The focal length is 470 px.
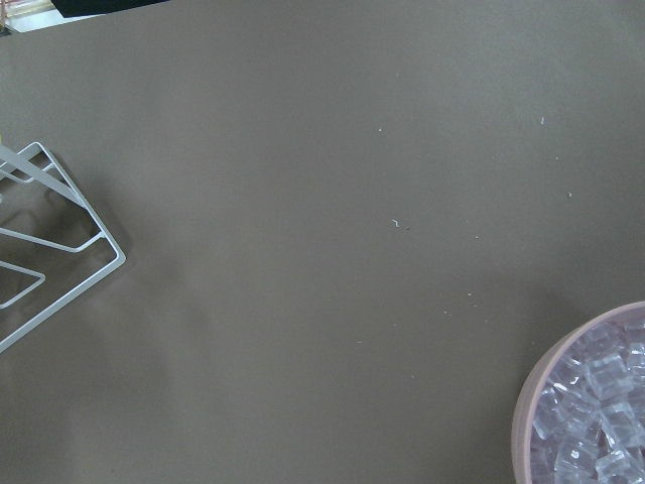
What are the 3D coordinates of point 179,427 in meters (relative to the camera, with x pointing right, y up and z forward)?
(-0.112, -0.142, 0.365)

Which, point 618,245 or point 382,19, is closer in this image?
point 618,245

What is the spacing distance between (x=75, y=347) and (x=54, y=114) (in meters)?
0.209

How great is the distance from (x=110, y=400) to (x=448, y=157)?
34.6 cm

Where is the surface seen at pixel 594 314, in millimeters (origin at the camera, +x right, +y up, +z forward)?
(223, -57, 385)

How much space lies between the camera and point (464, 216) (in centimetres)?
40.3

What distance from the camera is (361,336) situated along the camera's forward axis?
38.1 centimetres

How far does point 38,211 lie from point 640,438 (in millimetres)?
493

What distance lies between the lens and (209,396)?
0.370m

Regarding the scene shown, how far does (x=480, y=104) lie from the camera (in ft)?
1.396

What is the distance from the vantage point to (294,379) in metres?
0.373

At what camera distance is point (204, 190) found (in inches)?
16.03

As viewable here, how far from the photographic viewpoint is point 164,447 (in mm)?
362

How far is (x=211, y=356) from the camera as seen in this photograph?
1.236 feet

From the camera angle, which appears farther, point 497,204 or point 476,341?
point 497,204

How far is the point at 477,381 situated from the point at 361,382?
9.2cm

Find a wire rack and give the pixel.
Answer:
(41, 252)

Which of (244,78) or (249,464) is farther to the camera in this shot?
(244,78)
